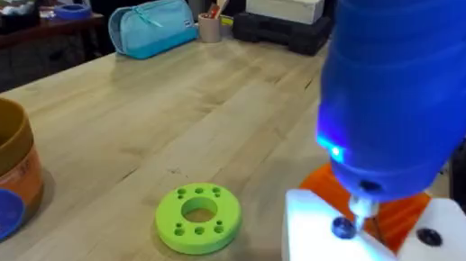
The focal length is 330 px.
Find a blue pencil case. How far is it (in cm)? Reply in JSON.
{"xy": [152, 24], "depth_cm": 70.5}
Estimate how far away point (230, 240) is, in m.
0.343
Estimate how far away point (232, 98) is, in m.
0.607
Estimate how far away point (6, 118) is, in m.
0.373
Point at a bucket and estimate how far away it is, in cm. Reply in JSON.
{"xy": [4, 186], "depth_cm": 30.4}
